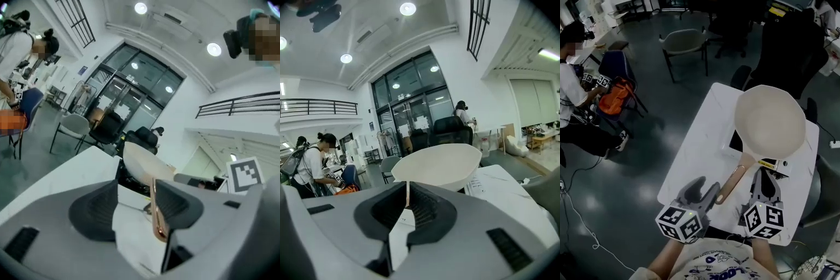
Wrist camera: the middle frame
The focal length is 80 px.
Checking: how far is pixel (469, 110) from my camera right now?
Roughly 2439 mm from the viewpoint.
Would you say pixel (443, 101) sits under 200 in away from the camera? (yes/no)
Yes.
